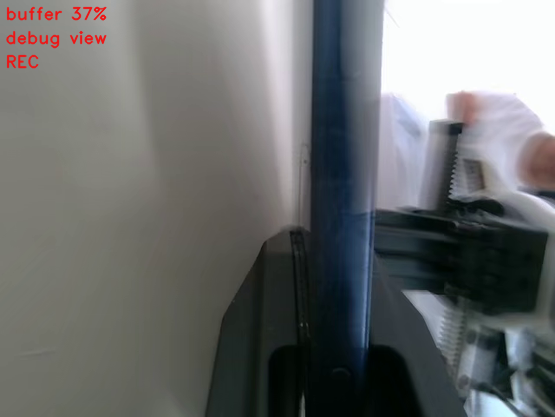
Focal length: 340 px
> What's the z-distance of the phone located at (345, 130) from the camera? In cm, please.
5.7
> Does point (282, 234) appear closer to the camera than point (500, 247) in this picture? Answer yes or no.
yes
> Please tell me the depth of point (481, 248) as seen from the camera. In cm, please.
13.2
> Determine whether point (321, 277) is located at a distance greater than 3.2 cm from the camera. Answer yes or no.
yes
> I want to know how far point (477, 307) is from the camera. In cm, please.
13.5
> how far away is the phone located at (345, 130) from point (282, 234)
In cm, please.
3.3
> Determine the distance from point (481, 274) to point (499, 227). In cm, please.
2.1
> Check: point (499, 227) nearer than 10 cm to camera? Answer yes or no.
no
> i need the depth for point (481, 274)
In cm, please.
13.1
